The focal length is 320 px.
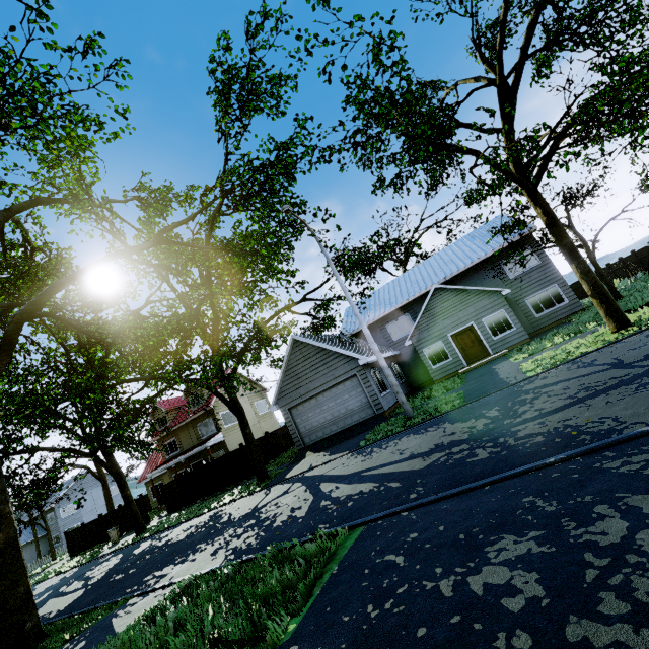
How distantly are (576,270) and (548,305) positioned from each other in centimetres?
1135

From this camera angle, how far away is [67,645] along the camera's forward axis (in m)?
6.66

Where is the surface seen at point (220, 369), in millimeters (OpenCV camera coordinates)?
(-5826, 2529, 18188)

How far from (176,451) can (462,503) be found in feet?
104

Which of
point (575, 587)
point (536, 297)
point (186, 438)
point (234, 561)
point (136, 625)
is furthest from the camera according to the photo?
point (186, 438)

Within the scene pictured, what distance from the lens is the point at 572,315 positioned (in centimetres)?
2030

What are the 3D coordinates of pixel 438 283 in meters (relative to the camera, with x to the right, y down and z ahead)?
(8.17, -2.94, 23.25)

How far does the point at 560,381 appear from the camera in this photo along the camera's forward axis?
8.46 metres

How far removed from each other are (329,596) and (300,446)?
1602 centimetres

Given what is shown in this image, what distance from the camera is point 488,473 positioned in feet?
17.4

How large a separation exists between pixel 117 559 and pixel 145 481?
770 inches

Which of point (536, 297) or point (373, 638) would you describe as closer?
point (373, 638)

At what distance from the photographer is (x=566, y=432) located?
5.33m

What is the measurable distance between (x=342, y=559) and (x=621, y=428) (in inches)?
173

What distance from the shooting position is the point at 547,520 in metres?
3.31

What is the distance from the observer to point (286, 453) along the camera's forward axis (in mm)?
23156

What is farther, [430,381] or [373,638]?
[430,381]

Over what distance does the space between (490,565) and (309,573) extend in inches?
108

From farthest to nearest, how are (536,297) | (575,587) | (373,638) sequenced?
1. (536,297)
2. (373,638)
3. (575,587)

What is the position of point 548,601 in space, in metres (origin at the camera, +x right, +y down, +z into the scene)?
(1.64, 2.03, 2.38)

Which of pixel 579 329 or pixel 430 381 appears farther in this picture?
pixel 430 381

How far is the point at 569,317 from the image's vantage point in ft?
67.3

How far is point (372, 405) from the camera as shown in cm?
1748
